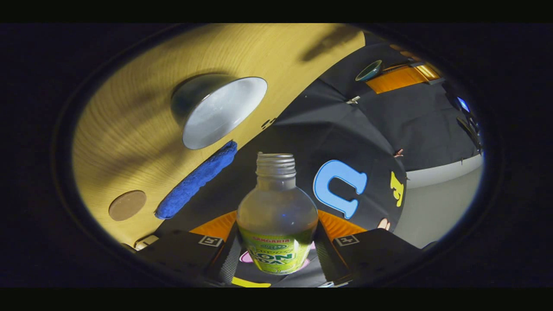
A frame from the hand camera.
Compute the depth of the green label seen at (278, 253) in camera coordinates. Give it in centimeters. A rough figure will do.
Answer: Approximately 9cm.
Measure point (310, 161) to the green label seen at (278, 253), straight line. Give it in centimeters. A rough figure will do.
Answer: Approximately 55cm.
Work out how far point (314, 90) is from the camera's viewpoint. Give it in centimeters. A rough figure will do.
Answer: Approximately 61cm.
Between point (310, 161) and point (277, 165), which is nearer the lens?
Answer: Point (277, 165).
How far are point (314, 90) and point (273, 220) from each other, in centimeters? A rough figure will do.
Answer: Approximately 72cm.
Point (280, 185) vs point (372, 127), which is nearer the lens?
Answer: Point (280, 185).
Give the depth of point (273, 220) relative to the camera. Give it in centimeters. A rough figure will do.
Answer: Approximately 8cm.
